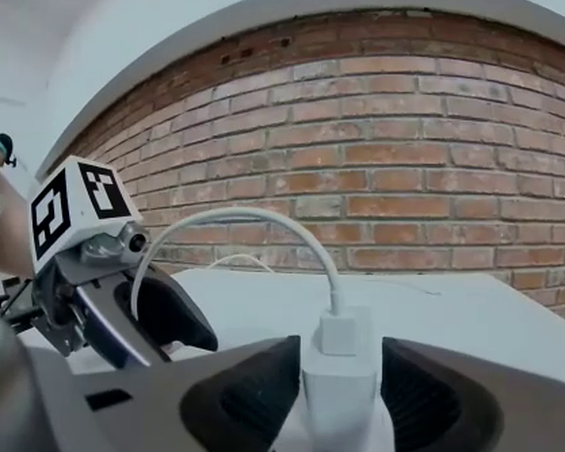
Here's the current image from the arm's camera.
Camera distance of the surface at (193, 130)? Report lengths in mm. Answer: about 616mm
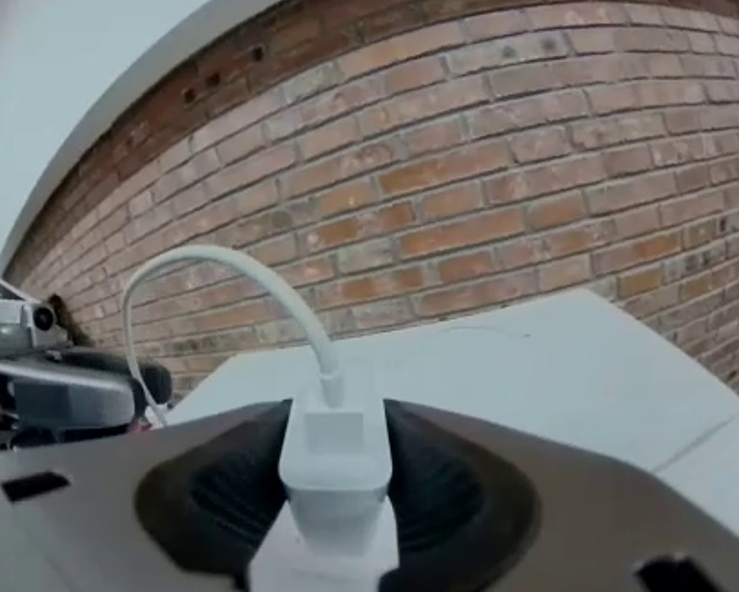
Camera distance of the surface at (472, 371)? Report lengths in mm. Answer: about 376mm
